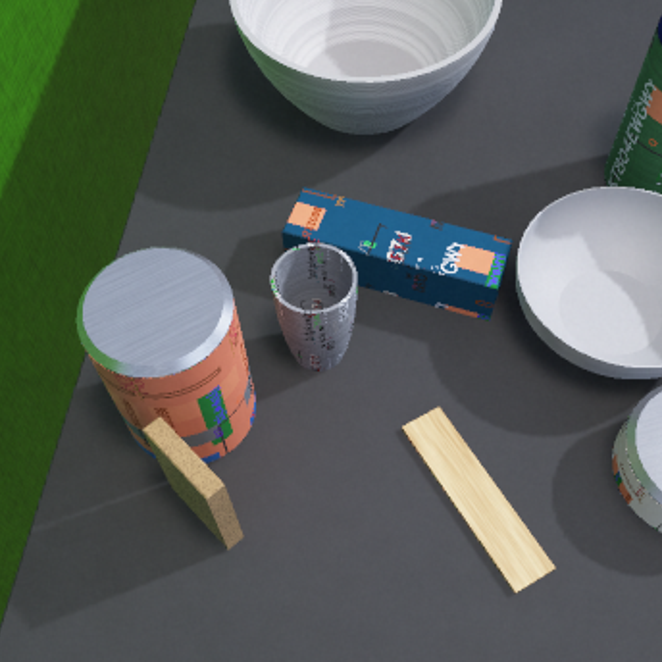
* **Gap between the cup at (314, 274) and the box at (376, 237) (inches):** 1.2
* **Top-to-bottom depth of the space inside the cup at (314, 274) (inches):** 2.6
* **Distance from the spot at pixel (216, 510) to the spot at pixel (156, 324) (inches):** 3.6
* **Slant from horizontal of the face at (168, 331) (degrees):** 0
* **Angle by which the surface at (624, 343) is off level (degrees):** 1
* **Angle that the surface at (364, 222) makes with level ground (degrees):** 0
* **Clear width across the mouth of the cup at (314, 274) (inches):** 1.6
